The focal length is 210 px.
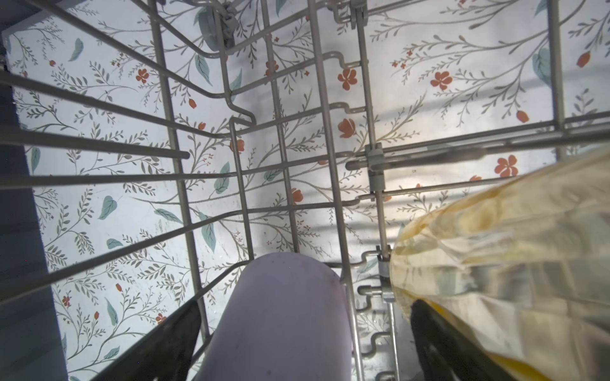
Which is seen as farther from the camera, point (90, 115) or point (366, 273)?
point (90, 115)

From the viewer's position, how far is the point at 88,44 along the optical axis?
23.5 cm

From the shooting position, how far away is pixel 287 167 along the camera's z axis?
20.0cm

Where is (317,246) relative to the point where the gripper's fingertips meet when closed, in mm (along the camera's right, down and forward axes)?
(12, -2, 103)

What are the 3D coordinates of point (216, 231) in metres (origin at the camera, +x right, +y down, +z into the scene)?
(-0.090, 0.039, 0.218)

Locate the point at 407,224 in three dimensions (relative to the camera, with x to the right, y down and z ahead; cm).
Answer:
(8.7, 2.7, 18.1)

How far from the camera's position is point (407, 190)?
0.587 ft

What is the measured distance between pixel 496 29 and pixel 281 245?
238 millimetres

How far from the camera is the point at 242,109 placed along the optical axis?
8.06 inches

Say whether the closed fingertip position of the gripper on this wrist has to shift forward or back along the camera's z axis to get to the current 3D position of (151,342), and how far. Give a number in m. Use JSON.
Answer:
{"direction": "back", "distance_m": 0.026}

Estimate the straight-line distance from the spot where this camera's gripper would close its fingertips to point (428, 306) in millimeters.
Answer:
51

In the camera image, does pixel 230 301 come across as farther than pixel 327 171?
No

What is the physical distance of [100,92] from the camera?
0.236 metres

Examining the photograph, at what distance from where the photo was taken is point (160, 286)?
23.6 centimetres

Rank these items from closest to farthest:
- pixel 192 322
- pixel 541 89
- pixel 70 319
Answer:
pixel 192 322 < pixel 541 89 < pixel 70 319

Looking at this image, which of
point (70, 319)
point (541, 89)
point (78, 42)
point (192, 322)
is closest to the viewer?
point (192, 322)

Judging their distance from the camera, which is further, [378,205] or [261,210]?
[261,210]

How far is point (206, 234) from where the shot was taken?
8.67 inches

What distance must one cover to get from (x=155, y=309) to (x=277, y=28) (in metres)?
0.302

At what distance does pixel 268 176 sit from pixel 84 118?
229mm

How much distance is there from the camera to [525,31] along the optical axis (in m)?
0.157

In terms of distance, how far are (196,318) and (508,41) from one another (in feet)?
0.862

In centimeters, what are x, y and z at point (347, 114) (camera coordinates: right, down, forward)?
(3.7, -6.2, 18.6)

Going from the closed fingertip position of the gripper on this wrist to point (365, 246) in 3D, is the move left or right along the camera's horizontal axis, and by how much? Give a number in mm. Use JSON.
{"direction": "right", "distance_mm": 54}

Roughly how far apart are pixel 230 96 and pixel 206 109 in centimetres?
2.9

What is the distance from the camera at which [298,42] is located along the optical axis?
190 millimetres

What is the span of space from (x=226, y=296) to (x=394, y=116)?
228mm
